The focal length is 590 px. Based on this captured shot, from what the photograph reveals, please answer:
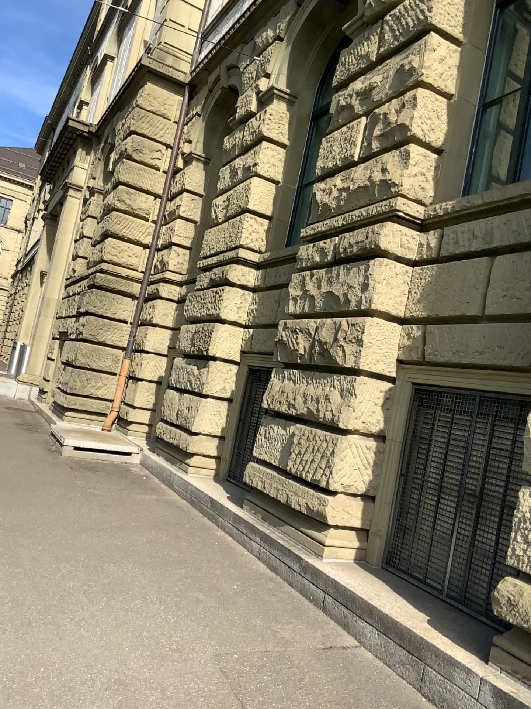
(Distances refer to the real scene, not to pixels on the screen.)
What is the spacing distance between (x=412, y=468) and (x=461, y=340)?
122 centimetres

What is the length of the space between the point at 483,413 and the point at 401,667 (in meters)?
1.83

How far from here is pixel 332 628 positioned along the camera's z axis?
3.92 metres

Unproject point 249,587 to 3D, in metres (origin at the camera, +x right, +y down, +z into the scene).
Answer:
(-0.11, 1.75, 4.30)

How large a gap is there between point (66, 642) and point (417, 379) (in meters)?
3.19

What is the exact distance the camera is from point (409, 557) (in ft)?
15.6

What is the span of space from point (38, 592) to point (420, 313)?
137 inches

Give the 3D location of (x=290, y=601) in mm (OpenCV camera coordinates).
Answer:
(185, 1812, 4211)

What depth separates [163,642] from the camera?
11.0 ft

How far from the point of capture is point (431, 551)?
4.56 metres

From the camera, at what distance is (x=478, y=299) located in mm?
4379

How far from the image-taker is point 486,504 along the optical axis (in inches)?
165

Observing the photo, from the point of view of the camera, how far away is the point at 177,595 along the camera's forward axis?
12.9ft

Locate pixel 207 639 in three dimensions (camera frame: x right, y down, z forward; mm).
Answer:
(-337, 1724, 3475)

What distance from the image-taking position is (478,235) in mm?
4496

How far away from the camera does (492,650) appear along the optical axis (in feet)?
10.6
